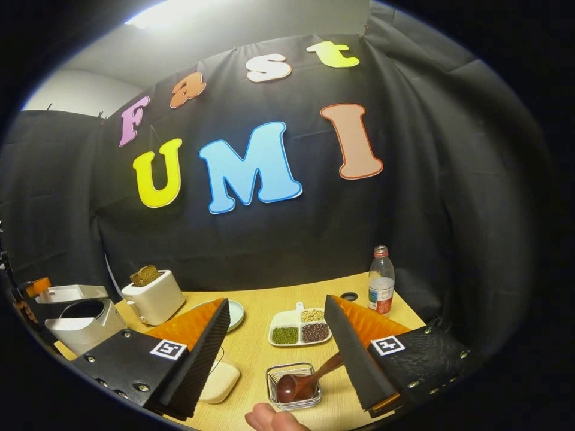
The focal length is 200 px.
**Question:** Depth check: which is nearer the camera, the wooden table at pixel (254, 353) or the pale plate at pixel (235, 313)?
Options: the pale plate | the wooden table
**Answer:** the wooden table

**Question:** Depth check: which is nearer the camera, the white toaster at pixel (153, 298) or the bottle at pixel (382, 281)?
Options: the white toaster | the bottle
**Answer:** the bottle

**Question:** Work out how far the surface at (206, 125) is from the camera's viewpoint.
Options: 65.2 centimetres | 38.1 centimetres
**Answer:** 65.2 centimetres

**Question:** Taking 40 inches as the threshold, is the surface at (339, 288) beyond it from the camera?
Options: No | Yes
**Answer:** No

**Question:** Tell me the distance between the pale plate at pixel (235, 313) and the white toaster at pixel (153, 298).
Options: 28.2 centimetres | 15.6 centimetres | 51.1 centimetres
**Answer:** 28.2 centimetres

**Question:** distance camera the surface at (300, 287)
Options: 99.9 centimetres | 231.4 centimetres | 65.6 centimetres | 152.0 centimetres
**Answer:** 65.6 centimetres

